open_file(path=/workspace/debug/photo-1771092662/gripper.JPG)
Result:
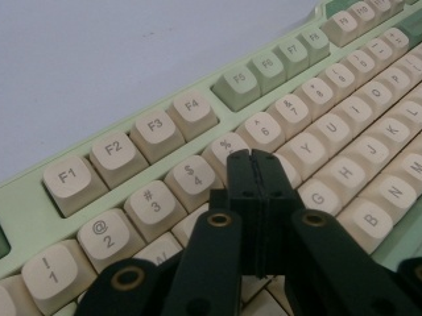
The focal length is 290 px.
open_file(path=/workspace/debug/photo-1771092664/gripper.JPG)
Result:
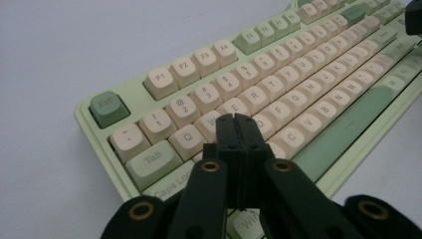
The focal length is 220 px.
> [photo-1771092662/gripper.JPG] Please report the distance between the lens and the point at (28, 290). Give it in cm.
9.1
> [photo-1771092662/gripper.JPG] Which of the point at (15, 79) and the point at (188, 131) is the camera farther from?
point at (15, 79)
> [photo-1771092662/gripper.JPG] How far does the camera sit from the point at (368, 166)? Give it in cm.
12.2
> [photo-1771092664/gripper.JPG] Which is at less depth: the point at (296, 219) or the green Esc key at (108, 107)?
point at (296, 219)
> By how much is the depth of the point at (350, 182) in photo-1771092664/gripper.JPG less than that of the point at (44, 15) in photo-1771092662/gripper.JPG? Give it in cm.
7.4
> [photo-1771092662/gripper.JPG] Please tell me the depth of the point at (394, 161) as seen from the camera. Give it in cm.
12.9
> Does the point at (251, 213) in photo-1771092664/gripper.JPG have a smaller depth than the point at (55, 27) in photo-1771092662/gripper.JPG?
Yes
